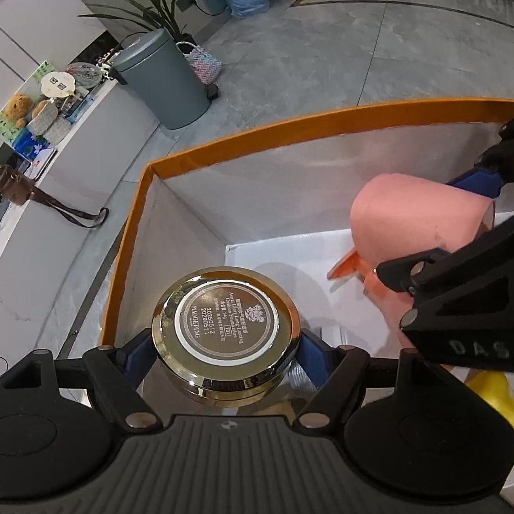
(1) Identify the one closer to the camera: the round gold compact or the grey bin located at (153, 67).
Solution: round gold compact
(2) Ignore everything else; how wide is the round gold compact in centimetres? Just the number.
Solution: 6
